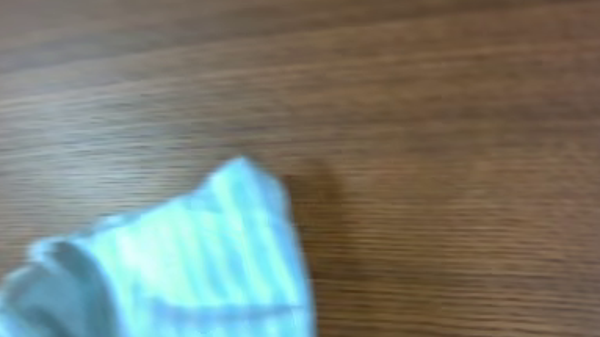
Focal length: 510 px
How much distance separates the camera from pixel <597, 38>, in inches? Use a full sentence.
Pixel <597, 38> appears at a camera distance of 7.5 inches.
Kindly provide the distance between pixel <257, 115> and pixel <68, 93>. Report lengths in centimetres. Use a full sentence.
Pixel <68, 93> lies at a distance from pixel <257, 115> of about 9.9 centimetres.
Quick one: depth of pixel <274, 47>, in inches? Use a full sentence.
The depth of pixel <274, 47> is 8.5 inches.
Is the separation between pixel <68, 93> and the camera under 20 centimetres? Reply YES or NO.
NO
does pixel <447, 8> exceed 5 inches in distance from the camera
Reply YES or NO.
YES
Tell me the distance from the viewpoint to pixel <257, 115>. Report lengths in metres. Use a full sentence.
Pixel <257, 115> sits 0.216 metres from the camera.
